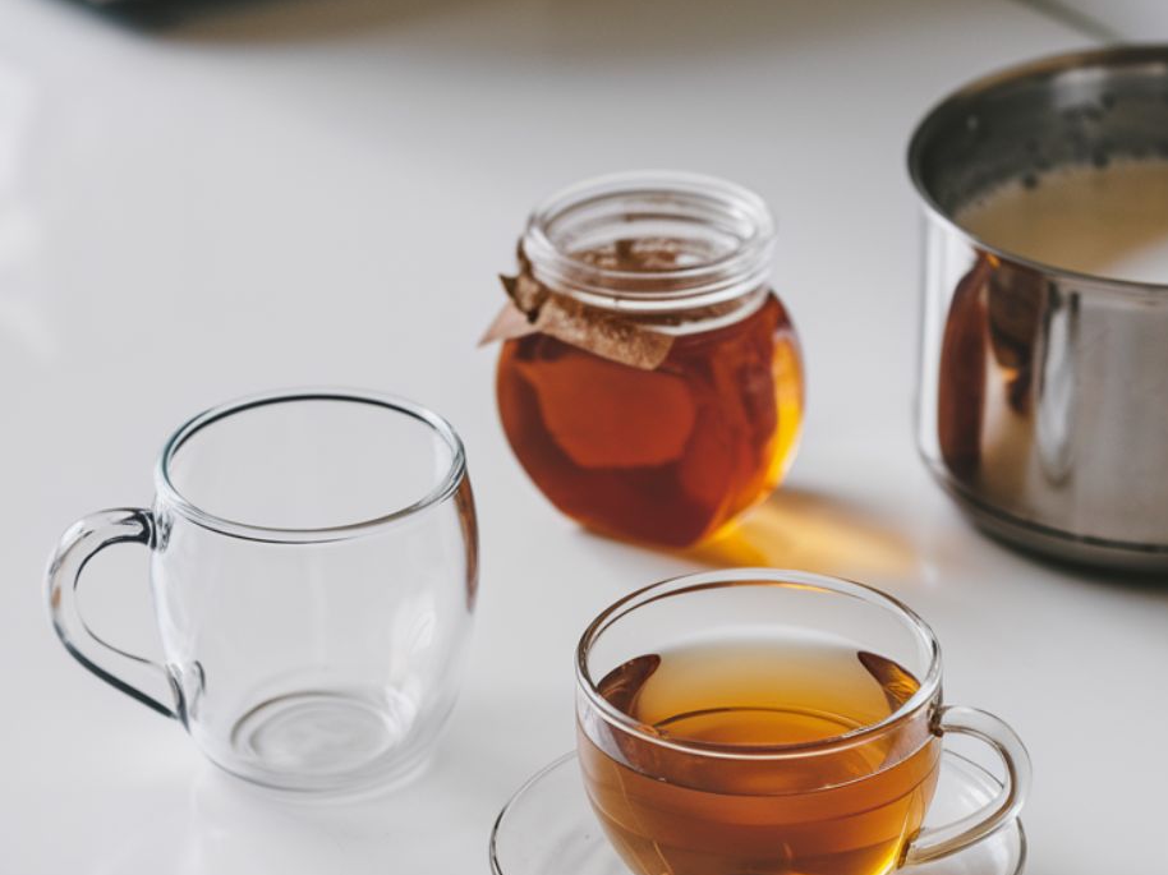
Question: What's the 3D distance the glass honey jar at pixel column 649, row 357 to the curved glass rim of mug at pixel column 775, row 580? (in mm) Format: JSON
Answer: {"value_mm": 108}

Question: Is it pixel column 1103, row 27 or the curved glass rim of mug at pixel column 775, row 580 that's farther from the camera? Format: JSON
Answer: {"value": "pixel column 1103, row 27"}

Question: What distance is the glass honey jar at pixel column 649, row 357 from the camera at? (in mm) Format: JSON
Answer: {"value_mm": 1048}

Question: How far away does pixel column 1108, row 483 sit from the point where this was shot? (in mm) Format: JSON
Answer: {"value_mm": 1058}

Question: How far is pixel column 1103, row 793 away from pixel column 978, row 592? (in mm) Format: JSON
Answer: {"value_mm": 104}

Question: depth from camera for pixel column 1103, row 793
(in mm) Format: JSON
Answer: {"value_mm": 1001}

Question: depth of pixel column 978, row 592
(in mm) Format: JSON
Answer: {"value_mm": 1086}

